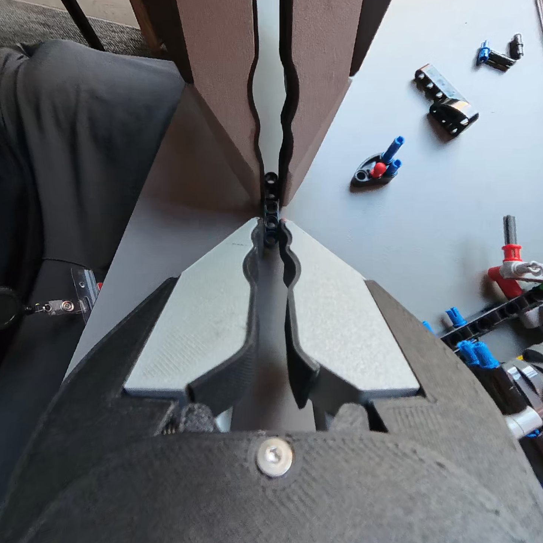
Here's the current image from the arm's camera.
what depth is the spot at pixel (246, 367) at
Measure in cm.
Roughly 7.4 centimeters.
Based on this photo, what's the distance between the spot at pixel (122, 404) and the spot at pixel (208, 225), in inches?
Close to 4.2 inches.
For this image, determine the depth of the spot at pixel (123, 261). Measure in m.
Looks like 0.151 meters.
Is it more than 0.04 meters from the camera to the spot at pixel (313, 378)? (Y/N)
Y
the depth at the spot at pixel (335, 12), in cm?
Looks like 9.6 centimeters.
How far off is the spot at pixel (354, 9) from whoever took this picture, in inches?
3.8 inches from the camera.
